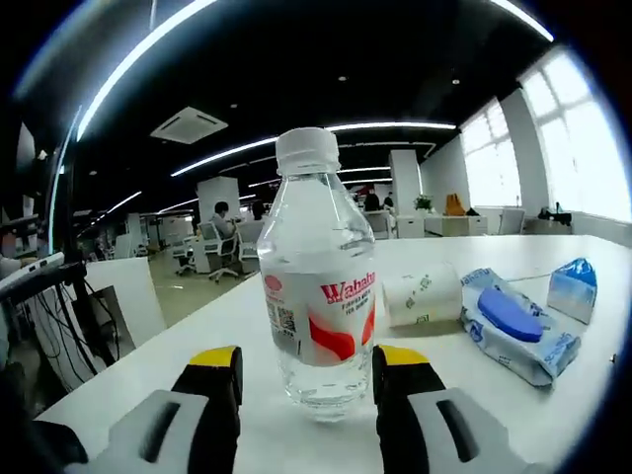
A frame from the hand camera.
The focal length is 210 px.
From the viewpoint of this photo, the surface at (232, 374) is 7.5 cm away.
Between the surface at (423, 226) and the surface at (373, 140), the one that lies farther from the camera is the surface at (373, 140).
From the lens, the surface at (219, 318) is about 28.5 cm away.
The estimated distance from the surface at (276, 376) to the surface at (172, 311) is 271.9 cm.
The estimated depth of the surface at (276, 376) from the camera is 16.3 cm.
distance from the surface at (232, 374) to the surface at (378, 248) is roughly 67.8 cm
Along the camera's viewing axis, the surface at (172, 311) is 213.9 cm out.
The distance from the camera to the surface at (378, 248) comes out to 69.8 cm.
